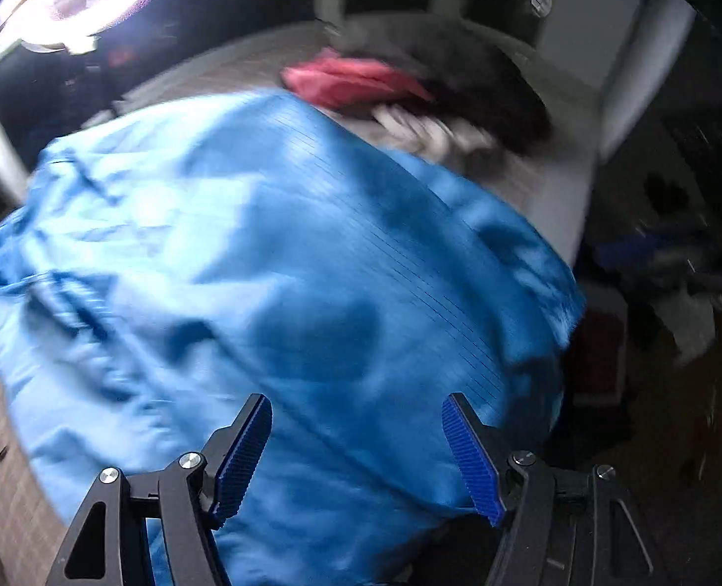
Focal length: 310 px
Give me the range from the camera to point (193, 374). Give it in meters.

roughly 0.167 m

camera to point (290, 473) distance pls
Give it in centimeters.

roughly 14.4 cm

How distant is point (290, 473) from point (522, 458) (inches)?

roughly 5.0 in

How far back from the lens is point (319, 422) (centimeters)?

roughly 15.7 cm

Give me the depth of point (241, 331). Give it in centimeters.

roughly 17.3 cm

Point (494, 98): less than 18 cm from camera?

no

